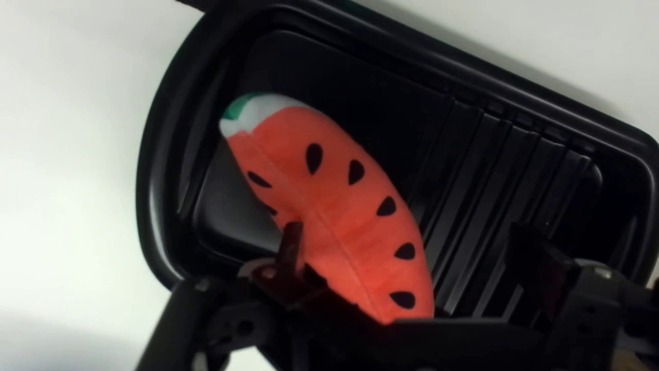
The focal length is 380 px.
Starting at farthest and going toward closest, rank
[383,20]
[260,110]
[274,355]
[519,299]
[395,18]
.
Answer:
[519,299] > [395,18] > [383,20] > [260,110] > [274,355]

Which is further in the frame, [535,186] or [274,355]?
[535,186]

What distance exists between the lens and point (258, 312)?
0.11m

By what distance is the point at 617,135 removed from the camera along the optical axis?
0.592 feet

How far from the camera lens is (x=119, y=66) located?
186 mm

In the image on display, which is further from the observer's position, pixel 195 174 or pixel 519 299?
pixel 519 299

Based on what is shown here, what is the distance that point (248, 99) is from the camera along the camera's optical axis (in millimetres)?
138

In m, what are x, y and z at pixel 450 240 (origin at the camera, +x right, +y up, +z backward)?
(0.067, -0.030, -0.212)

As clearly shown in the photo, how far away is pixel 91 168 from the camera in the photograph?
0.634 ft

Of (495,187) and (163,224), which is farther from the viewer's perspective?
(495,187)

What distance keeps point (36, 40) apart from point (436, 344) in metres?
0.22

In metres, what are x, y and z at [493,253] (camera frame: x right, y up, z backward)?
(0.092, -0.038, -0.215)

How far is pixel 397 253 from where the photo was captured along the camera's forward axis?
0.537ft

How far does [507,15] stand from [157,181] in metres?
0.19

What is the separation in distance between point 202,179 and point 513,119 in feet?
0.54

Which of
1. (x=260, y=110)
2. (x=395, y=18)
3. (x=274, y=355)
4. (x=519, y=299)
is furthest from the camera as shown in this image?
(x=519, y=299)

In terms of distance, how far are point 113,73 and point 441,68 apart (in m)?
0.16

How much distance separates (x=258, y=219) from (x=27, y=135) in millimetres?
121

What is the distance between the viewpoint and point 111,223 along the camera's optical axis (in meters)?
0.20

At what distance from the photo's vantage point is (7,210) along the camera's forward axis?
7.62 inches

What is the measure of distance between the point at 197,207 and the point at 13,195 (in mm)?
92

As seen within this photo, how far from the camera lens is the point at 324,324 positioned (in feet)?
0.28

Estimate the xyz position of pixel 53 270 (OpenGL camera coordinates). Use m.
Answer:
(-0.147, -0.044, -0.200)
